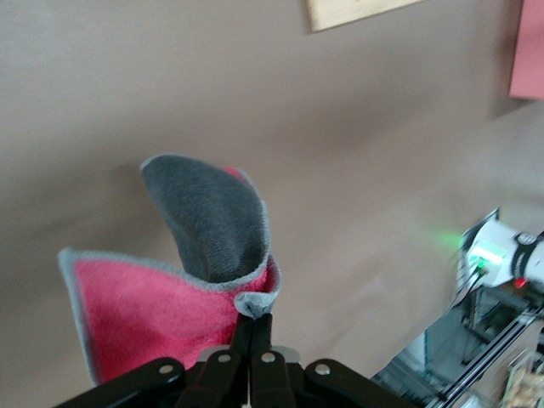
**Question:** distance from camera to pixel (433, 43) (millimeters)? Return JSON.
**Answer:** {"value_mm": 641}

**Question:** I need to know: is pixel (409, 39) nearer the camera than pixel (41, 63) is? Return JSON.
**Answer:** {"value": false}

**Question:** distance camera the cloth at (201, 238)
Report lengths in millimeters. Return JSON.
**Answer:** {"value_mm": 195}

